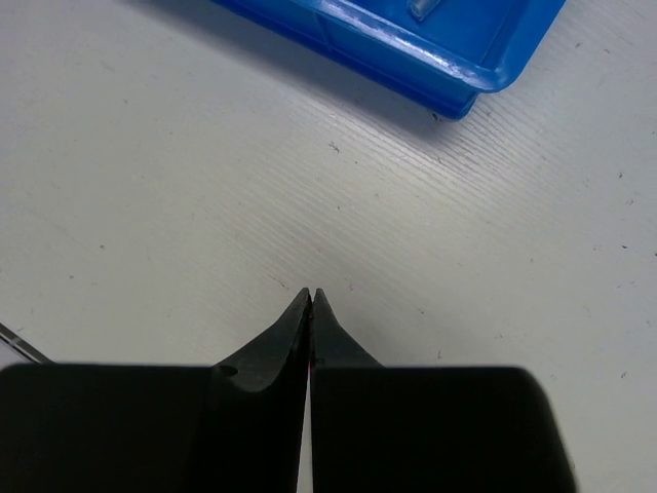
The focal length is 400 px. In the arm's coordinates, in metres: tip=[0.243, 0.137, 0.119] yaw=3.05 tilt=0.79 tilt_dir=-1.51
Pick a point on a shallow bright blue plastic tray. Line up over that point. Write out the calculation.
Shallow bright blue plastic tray: pixel (473, 46)
Where the gripper would land: (345, 261)
Gap right in the image ~ 0.072 m
Gap up in the image ~ 0.125 m
Image right, in the arm's axes = (cos(yaw), sin(yaw)) = (cos(3.05), sin(3.05)) = (-0.996, 0.091)
Image up, in the arm's axes = (-sin(yaw), cos(yaw)) = (-0.091, -0.996)
Move = gap right * image right + gap up * image up = 0.072 * (-0.996, 0.091) + 0.125 * (-0.091, -0.996) = (-0.083, -0.118) m
Target = tip + move = (0.243, 0.137) + (-0.083, -0.118) = (0.160, 0.019) m
Distance to move = sqrt((-0.083)**2 + (-0.118)**2) = 0.144 m
Lined up before moving (within 0.02 m)? 0.144 >= 0.02, so no
